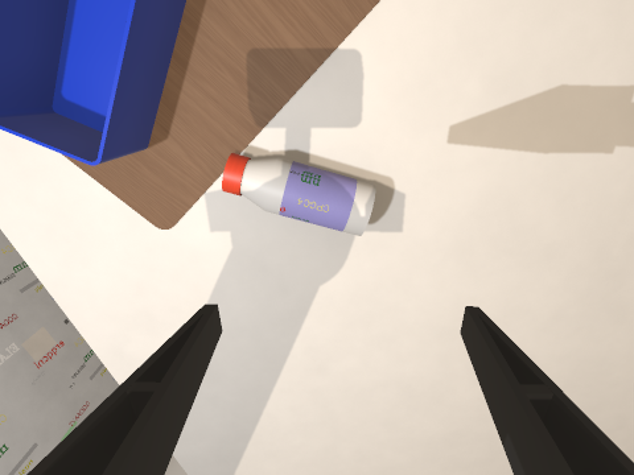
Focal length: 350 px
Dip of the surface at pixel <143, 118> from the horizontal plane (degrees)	90°
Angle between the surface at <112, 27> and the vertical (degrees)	90°
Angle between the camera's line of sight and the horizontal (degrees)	67°
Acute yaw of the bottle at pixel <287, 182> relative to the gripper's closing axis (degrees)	16°
